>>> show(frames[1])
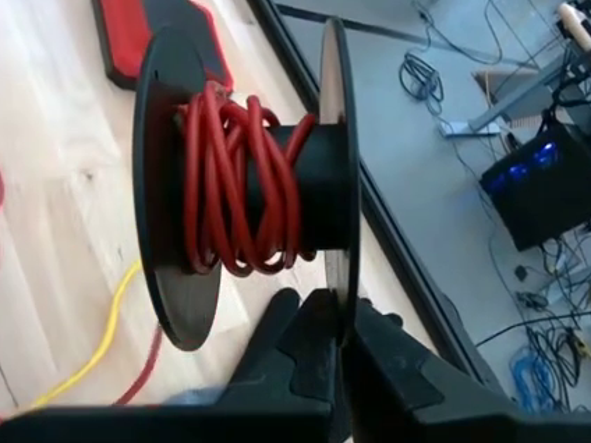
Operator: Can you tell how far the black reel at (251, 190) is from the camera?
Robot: ~0.10 meters
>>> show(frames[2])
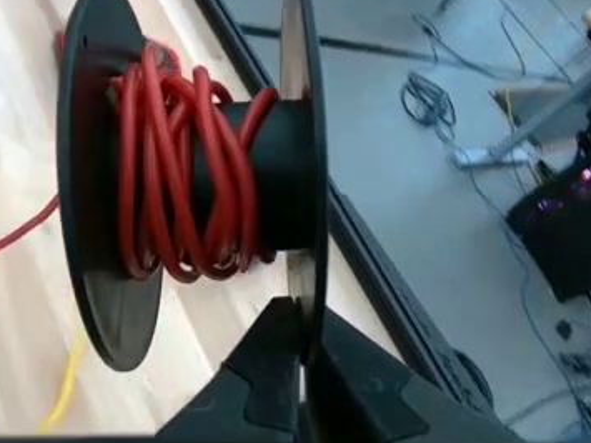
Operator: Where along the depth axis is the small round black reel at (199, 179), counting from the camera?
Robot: ~0.10 meters
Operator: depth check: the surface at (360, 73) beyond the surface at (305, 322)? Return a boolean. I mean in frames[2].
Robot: True
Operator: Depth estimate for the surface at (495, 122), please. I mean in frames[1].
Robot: ~2.96 meters
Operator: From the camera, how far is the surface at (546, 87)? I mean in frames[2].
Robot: ~3.82 meters
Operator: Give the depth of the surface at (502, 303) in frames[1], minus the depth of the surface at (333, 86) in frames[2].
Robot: -0.35 meters
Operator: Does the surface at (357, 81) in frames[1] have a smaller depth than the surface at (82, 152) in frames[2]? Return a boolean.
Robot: False
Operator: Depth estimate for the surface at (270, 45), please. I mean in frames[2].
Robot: ~2.25 meters
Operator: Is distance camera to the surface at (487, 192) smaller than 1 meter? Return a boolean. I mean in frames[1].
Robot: False
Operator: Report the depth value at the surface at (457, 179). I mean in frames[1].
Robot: ~2.33 meters
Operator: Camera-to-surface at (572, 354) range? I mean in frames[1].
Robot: ~2.12 meters
